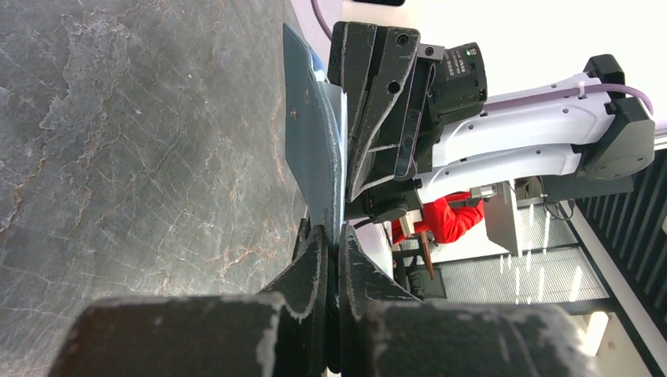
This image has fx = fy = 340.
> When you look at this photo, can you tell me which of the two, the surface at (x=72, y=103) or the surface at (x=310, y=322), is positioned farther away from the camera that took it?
surface at (x=72, y=103)
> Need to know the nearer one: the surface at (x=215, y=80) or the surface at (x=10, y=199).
surface at (x=10, y=199)
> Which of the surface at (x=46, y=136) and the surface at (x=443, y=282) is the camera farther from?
surface at (x=443, y=282)
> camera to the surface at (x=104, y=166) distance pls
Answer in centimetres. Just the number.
18.4
